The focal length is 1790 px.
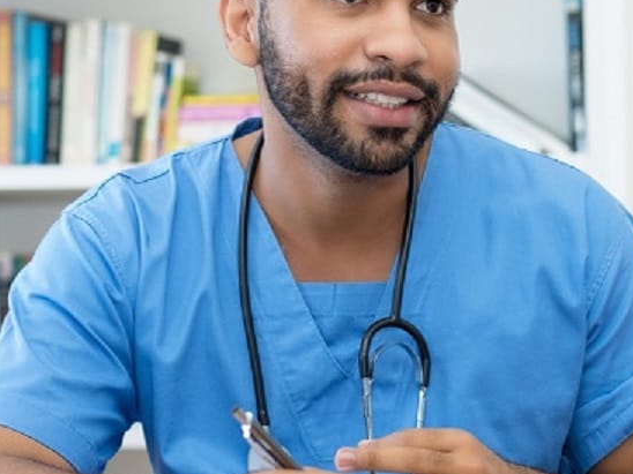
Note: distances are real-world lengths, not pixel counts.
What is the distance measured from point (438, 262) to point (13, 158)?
124 cm

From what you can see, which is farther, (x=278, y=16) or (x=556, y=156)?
(x=556, y=156)

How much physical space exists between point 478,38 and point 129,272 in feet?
3.85

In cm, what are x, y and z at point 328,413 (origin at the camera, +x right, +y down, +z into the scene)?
(1, 17, 172)

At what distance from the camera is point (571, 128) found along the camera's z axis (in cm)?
265

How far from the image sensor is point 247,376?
174cm

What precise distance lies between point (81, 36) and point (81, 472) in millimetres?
1246

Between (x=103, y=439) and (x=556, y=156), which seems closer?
(x=103, y=439)

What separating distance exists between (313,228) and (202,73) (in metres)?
1.14

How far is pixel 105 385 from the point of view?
1.72 metres

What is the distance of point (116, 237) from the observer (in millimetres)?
1780

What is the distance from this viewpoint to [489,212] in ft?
5.98

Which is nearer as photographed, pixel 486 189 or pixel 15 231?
pixel 486 189

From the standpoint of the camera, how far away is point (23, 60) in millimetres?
2847

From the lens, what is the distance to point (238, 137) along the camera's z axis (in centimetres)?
193

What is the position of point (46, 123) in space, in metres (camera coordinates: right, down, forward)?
(-0.42, -0.18, 2.83)

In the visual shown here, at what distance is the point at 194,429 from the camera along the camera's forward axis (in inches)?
68.7

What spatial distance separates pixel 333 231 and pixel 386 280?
0.08 metres

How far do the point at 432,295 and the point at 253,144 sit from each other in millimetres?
270

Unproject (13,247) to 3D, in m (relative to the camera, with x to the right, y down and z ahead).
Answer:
(-0.51, 0.02, 3.02)

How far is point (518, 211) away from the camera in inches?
71.7
